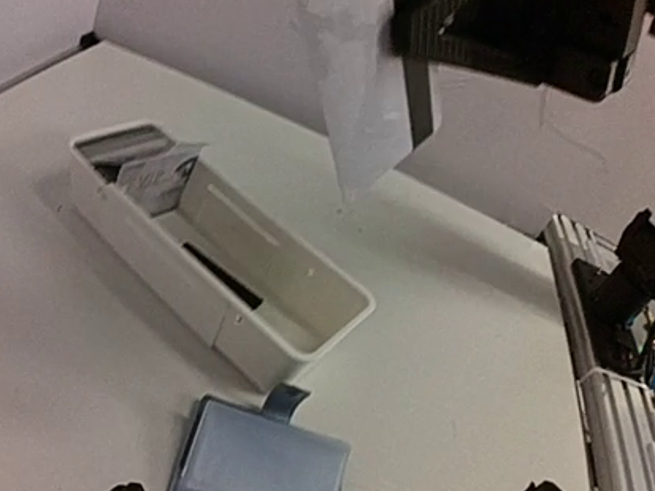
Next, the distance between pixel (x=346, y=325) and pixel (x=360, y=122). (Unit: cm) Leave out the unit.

21.7

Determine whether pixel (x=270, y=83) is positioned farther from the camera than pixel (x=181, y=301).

yes

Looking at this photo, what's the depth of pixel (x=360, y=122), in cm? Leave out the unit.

17.7

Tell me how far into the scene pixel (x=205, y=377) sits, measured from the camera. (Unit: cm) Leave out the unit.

36.8

